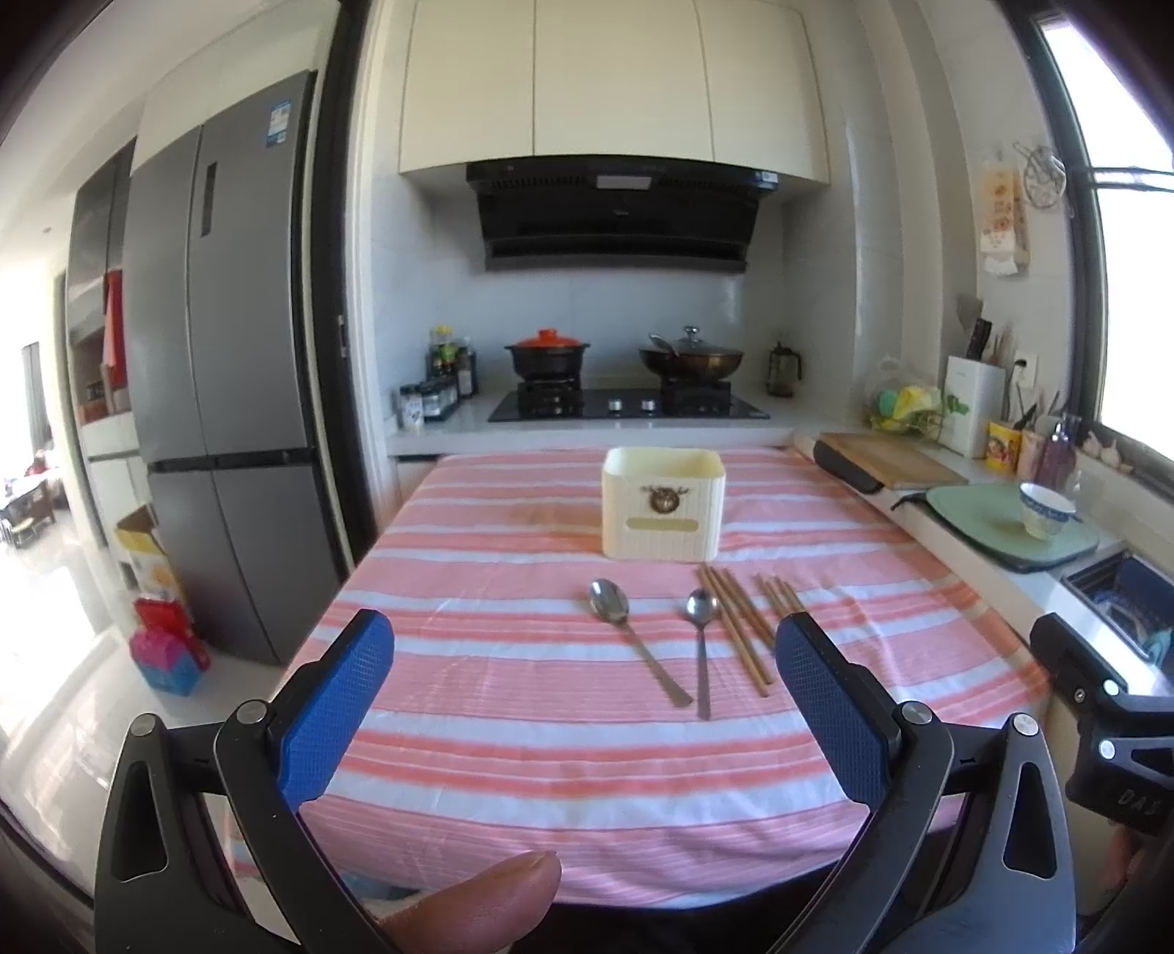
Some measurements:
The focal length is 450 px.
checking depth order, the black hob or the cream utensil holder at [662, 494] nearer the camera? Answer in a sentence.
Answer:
Between the black hob and the cream utensil holder at [662, 494], the lens is nearest to the cream utensil holder.
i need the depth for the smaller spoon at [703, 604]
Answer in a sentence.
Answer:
Looking through the camera, the smaller spoon at [703, 604] is about 0.493 metres away.
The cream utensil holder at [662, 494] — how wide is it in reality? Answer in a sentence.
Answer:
Measured across, the cream utensil holder at [662, 494] comes to 0.157 metres.
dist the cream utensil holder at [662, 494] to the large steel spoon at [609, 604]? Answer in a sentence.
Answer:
The Euclidean distance from the cream utensil holder at [662, 494] to the large steel spoon at [609, 604] measures 0.158 metres.
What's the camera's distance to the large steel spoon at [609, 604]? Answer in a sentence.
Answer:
The distance from the camera to the large steel spoon at [609, 604] comes out to 0.504 metres.
